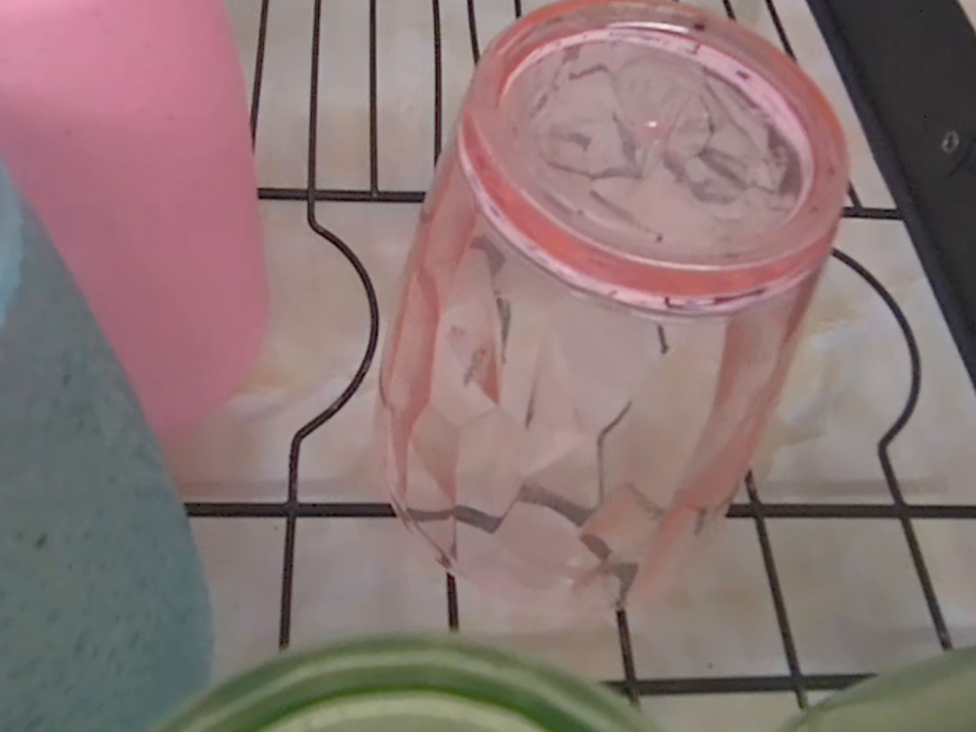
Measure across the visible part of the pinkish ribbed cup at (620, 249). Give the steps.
True size ~ 11.6 cm
Edges: (497, 601), (704, 11)
Apparent size = sqrt((704 - 497)**2 + (601 - 11)**2) = 625 px
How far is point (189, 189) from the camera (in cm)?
16.9
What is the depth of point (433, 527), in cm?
19.7
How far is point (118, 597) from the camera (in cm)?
12.6
